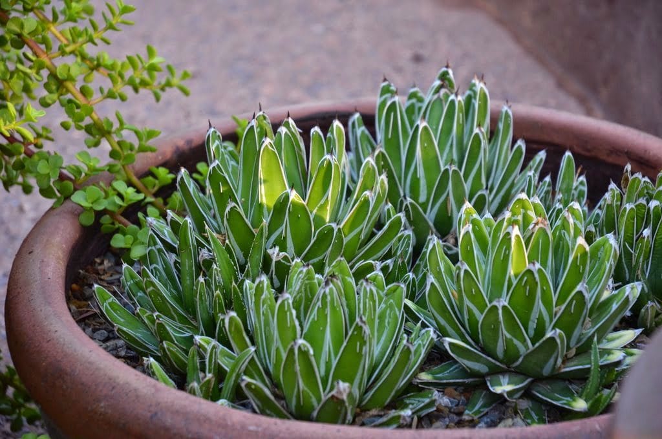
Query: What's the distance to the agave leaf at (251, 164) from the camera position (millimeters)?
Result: 942 mm
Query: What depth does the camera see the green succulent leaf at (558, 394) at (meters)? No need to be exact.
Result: 0.84 m
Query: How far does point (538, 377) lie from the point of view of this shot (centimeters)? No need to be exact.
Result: 86 cm
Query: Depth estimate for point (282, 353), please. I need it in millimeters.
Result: 812 mm
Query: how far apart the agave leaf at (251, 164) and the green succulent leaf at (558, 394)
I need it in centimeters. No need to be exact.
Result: 32 cm
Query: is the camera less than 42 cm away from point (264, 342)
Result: No
